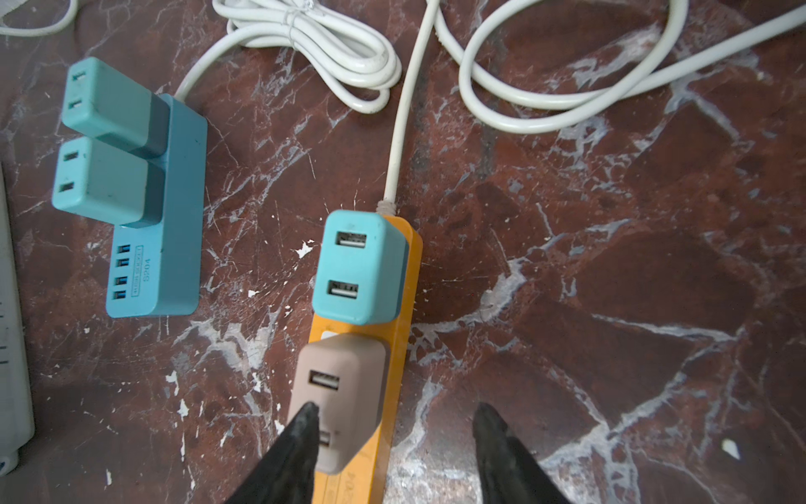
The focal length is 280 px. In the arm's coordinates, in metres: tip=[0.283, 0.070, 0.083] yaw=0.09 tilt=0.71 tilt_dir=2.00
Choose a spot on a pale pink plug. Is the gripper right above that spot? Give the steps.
Pale pink plug: pixel (340, 363)
Where the gripper would land: (430, 373)
Error right in the picture: about -0.022 m
Error up in the picture: about 0.015 m
Picture right, in the arm's axes = (cos(yaw), sin(yaw)) = (cos(0.09), sin(0.09)) = (0.996, 0.090)
Picture up, in the arm's axes = (-sin(yaw), cos(yaw)) = (-0.090, 0.996)
Move = error right * picture right + error up * picture up = -0.022 * (0.996, 0.090) + 0.015 * (-0.090, 0.996) = (-0.023, 0.013) m
Goal = tip + move = (0.283, 0.070) + (-0.023, 0.013) = (0.260, 0.083) m
Distance to move = sqrt((-0.023)^2 + 0.013^2) = 0.026 m
Lined up (within 0.02 m)? 0.026 >= 0.02, so no
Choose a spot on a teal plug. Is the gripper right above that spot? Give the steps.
Teal plug: pixel (352, 265)
Where the gripper would land: (430, 373)
Error right in the picture: about -0.017 m
Error up in the picture: about 0.049 m
Picture right, in the arm's axes = (cos(yaw), sin(yaw)) = (cos(0.09), sin(0.09)) = (0.996, 0.090)
Picture up, in the arm's axes = (-sin(yaw), cos(yaw)) = (-0.090, 0.996)
Move = error right * picture right + error up * picture up = -0.017 * (0.996, 0.090) + 0.049 * (-0.090, 0.996) = (-0.021, 0.047) m
Goal = tip + move = (0.283, 0.070) + (-0.021, 0.047) = (0.262, 0.117) m
Distance to move = sqrt((-0.021)^2 + 0.047^2) = 0.051 m
Lined up (within 0.02 m)? 0.051 >= 0.02, so no
